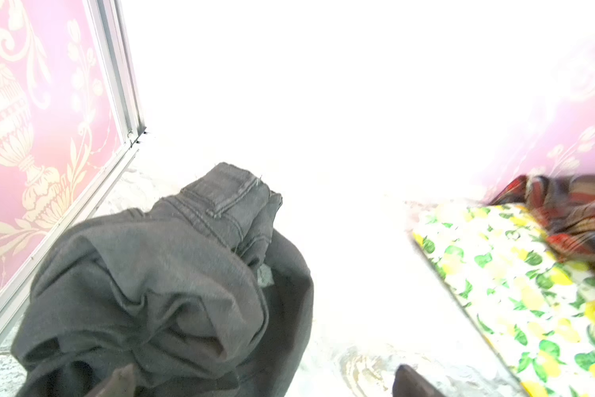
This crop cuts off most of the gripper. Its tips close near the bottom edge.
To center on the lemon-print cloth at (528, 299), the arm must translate right.
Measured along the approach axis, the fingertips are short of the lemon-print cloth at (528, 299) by 19 centimeters.
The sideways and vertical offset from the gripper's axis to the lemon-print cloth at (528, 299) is 32 centimeters to the right and 13 centimeters down.
